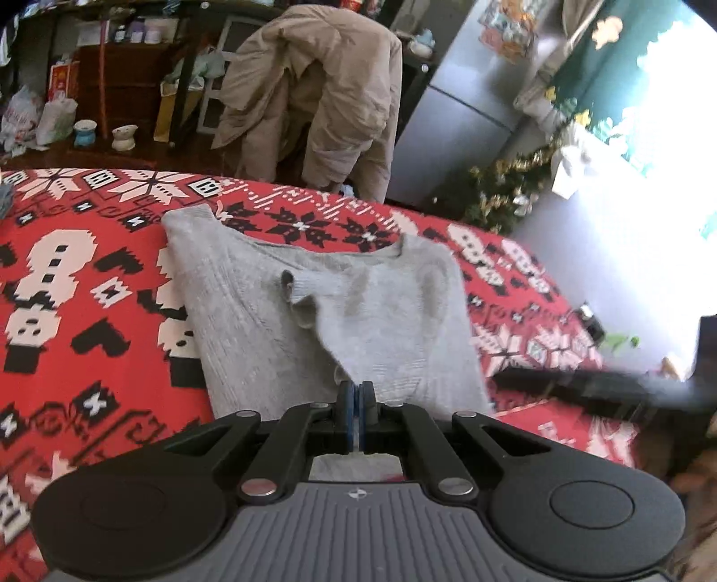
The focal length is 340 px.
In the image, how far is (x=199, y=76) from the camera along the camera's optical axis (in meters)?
1.085

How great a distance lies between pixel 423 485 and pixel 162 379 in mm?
181

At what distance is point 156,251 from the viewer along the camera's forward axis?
0.242 m

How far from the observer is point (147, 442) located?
152 mm

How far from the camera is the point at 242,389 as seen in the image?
0.191 metres

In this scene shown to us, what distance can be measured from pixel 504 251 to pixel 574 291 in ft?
2.724

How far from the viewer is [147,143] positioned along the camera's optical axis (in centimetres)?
119.1

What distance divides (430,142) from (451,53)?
1.456 feet

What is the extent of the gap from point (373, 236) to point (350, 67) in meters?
0.614

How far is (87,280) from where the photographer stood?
19.3cm

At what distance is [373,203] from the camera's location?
441 mm

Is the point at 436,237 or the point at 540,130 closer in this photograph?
the point at 436,237

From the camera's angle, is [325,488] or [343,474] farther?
[343,474]

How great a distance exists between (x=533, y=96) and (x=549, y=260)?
2.306 feet

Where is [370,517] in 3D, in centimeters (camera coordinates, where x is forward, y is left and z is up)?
(5.2, -0.2, -3.7)

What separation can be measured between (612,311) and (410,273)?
1059 mm

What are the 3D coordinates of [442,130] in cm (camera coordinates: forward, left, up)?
(131.0, -38.0, 82.3)

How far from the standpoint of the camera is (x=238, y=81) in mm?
716

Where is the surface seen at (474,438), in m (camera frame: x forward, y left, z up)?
(0.079, -0.031, -0.033)

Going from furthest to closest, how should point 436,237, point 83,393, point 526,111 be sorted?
point 526,111 → point 436,237 → point 83,393

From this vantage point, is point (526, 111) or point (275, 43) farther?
point (526, 111)

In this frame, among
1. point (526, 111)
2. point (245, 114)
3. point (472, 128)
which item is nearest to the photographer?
point (245, 114)

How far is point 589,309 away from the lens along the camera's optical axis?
1010 mm
